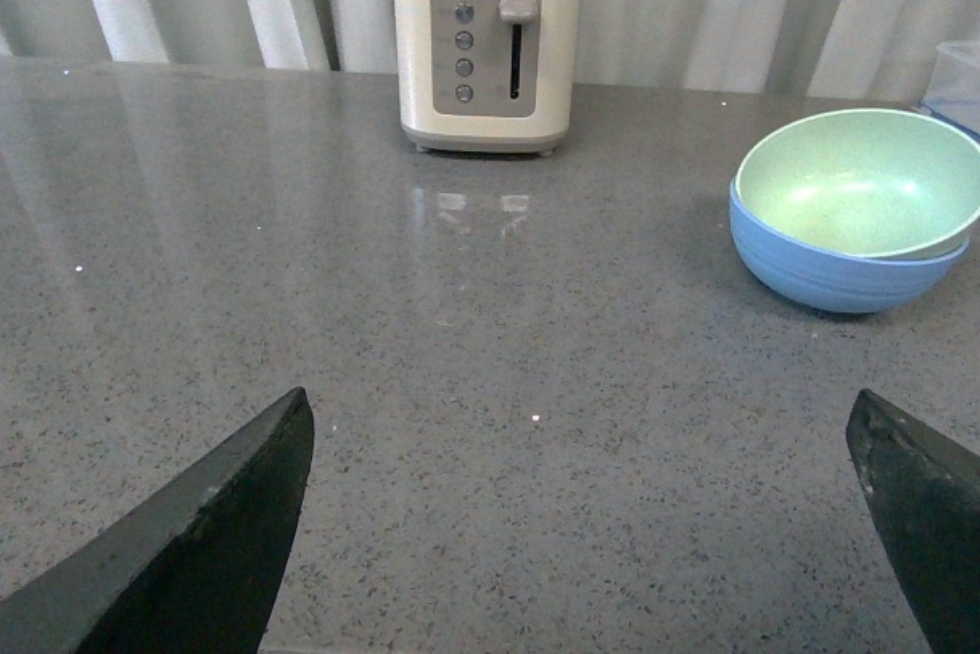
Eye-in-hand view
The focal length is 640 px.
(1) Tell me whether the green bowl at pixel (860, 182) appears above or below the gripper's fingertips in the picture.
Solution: The green bowl at pixel (860, 182) appears above the gripper's fingertips in the picture.
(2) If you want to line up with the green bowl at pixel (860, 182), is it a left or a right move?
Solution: Right, judging by the image.
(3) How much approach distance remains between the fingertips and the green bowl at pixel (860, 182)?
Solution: About 329 mm along the axis.
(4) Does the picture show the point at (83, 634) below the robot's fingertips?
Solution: Yes.
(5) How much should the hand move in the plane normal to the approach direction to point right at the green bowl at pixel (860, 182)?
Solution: Shift 226 mm right and 92 mm down.
